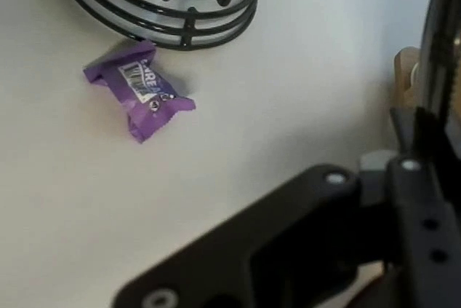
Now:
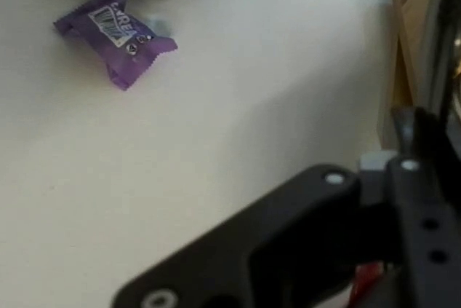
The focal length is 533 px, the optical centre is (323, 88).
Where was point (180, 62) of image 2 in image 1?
[195, 122]
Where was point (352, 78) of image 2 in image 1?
[350, 155]
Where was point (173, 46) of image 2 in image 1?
[191, 107]
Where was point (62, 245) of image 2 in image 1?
[64, 290]
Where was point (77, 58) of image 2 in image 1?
[100, 106]
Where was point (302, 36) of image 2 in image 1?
[308, 109]
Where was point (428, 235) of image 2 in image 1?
on the gripper
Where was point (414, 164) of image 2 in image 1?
on the gripper
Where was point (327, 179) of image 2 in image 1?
on the gripper
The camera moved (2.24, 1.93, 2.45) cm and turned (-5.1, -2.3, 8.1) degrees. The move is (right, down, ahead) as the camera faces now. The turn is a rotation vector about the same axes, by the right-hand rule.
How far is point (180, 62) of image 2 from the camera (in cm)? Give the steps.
Match in image 1: (195, 122)
Lens distortion: small
Without the rotation = (195, 122) rotated by (5.1, 2.3, -8.1) degrees = (220, 91)
Shift in x = 220 − 180 = 40 px
Pixels from centre = 220 − 323 = -103 px
Depth = (focal length × move right − pixels from centre × move ahead) ÷ shift = (533 × 2.24 − (-103) × 2.45) ÷ 40 = (1193.92 − (-252.35)) ÷ 40 = 1446.27 ÷ 40 = 36.2 cm
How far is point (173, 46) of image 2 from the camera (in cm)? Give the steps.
Match in image 1: (191, 107)
Lens distortion: small
Without the rotation = (191, 107) rotated by (5.1, 2.3, -8.1) degrees = (214, 76)
Shift in x = 214 − 173 = 41 px
Pixels from centre = 214 − 323 = -109 px
Depth = (focal length × move right − pixels from centre × move ahead) ÷ shift = (533 × 2.24 − (-109) × 2.45) ÷ 41 = (1193.92 − (-267.05)) ÷ 41 = 1460.97 ÷ 41 = 35.6 cm
